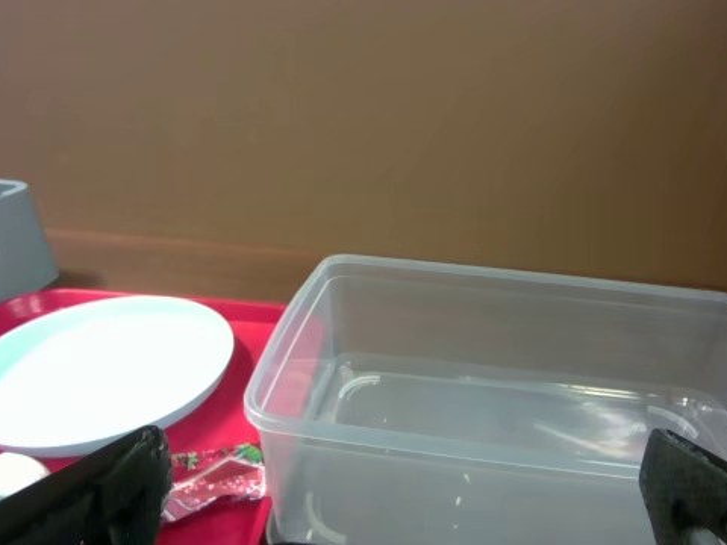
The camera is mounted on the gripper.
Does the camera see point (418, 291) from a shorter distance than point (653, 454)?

No

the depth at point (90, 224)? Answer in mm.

679 mm

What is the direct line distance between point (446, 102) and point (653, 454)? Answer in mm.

513 mm

